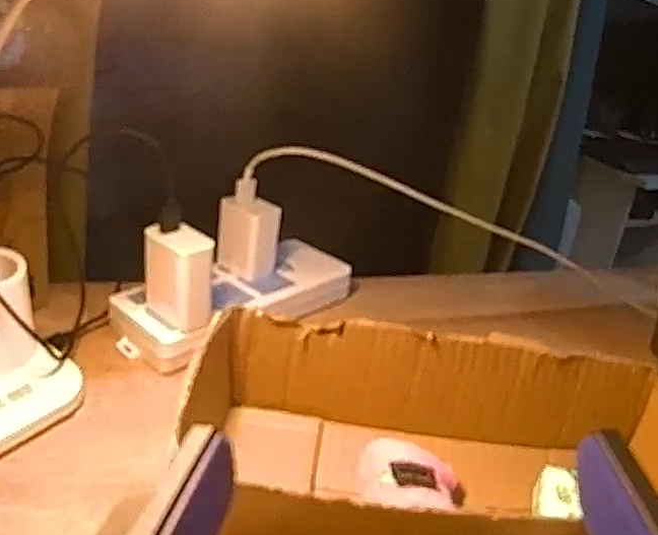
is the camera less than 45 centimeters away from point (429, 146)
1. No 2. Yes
1

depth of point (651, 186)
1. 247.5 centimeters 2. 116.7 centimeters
2

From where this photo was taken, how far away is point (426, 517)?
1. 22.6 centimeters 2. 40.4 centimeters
1

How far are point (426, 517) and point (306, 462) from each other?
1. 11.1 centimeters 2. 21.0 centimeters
1

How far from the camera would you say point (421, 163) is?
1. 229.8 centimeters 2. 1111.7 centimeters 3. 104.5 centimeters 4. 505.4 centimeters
3

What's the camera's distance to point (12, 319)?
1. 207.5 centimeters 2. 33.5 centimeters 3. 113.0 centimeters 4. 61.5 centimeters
2

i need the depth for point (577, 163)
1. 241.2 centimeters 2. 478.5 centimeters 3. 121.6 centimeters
3

